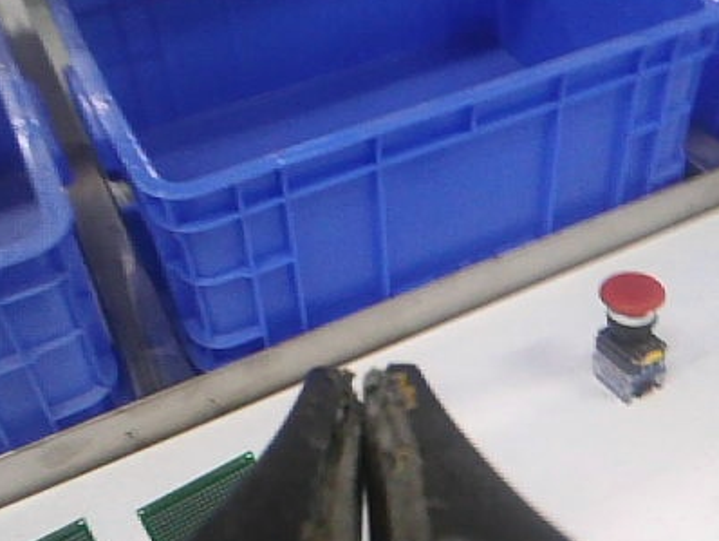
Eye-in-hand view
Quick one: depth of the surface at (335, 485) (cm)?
Approx. 9.5 cm
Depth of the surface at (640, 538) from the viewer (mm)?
Approx. 494 mm
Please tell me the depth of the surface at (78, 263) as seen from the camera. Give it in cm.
Approx. 51.6 cm
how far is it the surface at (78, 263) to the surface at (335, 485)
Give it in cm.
Approx. 45.1 cm
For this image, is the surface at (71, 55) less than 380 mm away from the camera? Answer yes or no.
No
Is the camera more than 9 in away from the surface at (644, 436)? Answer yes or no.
Yes
